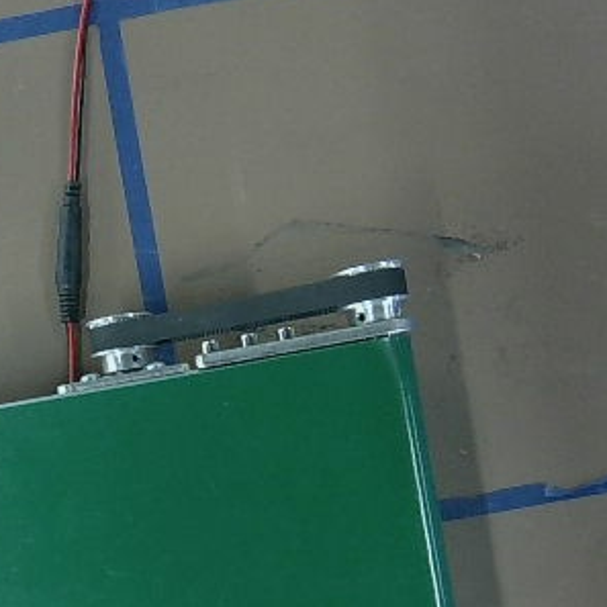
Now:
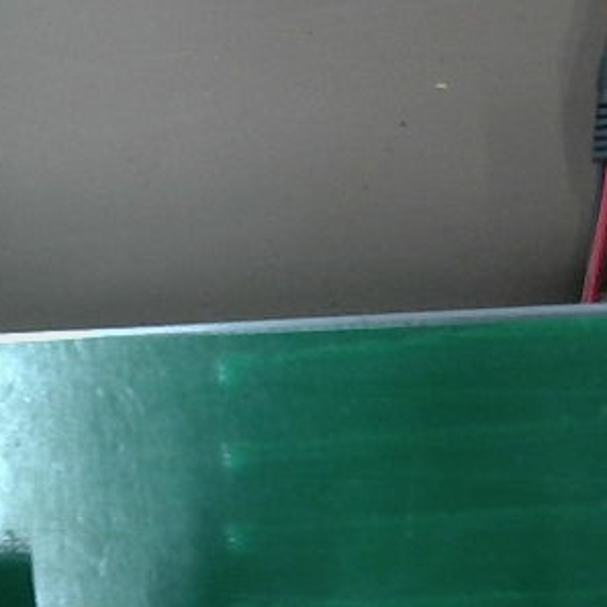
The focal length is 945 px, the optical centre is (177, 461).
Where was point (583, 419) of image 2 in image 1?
[33, 452]
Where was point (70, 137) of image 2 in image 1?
out of view
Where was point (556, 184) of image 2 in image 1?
[49, 335]
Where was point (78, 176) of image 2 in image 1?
out of view
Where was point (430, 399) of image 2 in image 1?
out of view
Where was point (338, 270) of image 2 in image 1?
out of view
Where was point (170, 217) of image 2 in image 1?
out of view
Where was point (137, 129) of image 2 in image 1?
out of view
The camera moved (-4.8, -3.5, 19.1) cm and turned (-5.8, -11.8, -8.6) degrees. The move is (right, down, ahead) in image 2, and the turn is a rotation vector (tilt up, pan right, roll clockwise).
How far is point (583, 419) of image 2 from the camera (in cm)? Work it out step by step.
Match in image 1: (33, 452)
Lens distortion: small
Without the rotation = (33, 452) rotated by (5.8, 11.8, 8.6) degrees = (238, 350)
Disparity in x = 238 − 583 = -345 px
Pixels from centre = 238 − 177 = 61 px
Depth = (focal length × move right − pixels from centre × move ahead) / disparity = (945 × (-4.8) − 61 × 19.1) / (-345) = (-4536 − 1165.1) / (-345) = -5701.1 / (-345) = 16.5 cm
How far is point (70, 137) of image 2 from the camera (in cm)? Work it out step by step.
Match in image 1: out of view, so can't triangulate
Depth by eye ≈ 24.1 cm
